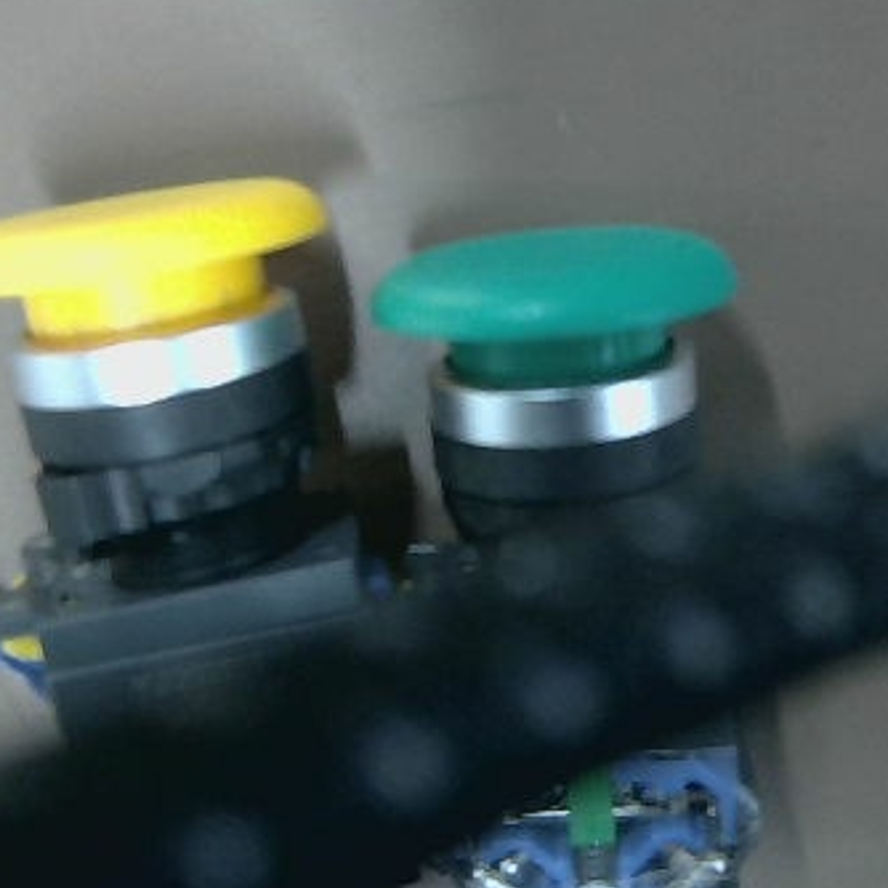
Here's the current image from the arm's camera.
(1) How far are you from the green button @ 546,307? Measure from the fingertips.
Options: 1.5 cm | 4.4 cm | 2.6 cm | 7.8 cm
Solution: 7.8 cm
